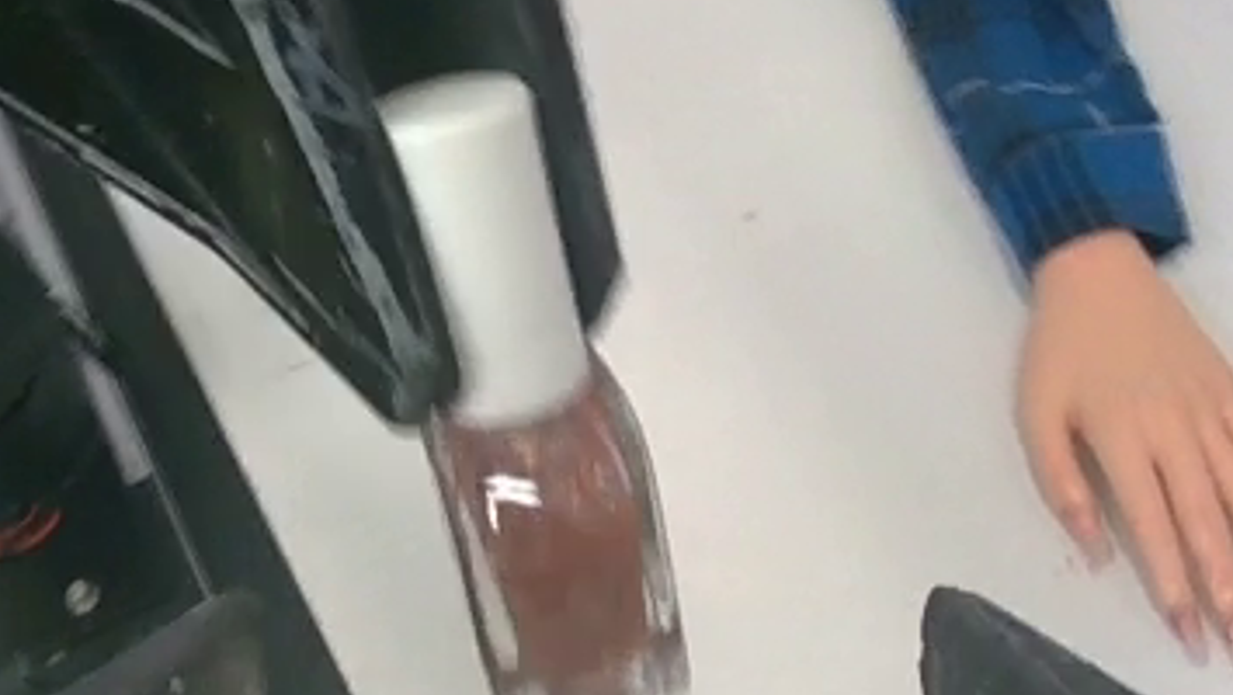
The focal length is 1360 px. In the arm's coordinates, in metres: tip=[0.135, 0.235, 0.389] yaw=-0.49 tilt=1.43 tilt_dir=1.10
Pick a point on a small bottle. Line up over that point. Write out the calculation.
Small bottle: pixel (543, 470)
Going straight down, the gripper lands at: (594, 620)
Error right in the image ~ -0.002 m
Error up in the image ~ 0.004 m
Image right, in the arm's axes = (cos(yaw), sin(yaw)) = (cos(-0.49), sin(-0.49)) = (0.882, -0.471)
Image up, in the arm's axes = (-sin(yaw), cos(yaw)) = (0.471, 0.882)
Move = error right * image right + error up * image up = -0.002 * (0.882, -0.471) + 0.004 * (0.471, 0.882) = (0.000, 0.004) m
Target = tip + move = (0.135, 0.235) + (0.000, 0.004) = (0.135, 0.239) m
Length of the move = sqrt(0.000**2 + 0.004**2) = 0.004 m
Lined up already (within 0.02 m)? 0.004 < 0.02, so yes
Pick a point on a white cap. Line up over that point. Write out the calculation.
White cap: pixel (467, 130)
Going straight down, the gripper lands at: (594, 620)
Error right in the image ~ -0.006 m
Error up in the image ~ 0.023 m
Image right, in the arm's axes = (cos(yaw), sin(yaw)) = (cos(-0.49), sin(-0.49)) = (0.882, -0.471)
Image up, in the arm's axes = (-sin(yaw), cos(yaw)) = (0.471, 0.882)
Move = error right * image right + error up * image up = -0.006 * (0.882, -0.471) + 0.023 * (0.471, 0.882) = (0.006, 0.023) m
Target = tip + move = (0.135, 0.235) + (0.006, 0.023) = (0.141, 0.258) m
Length of the move = sqrt(0.006**2 + 0.023**2) = 0.024 m
Lined up already (within 0.02 m)? 0.024 >= 0.02, so no
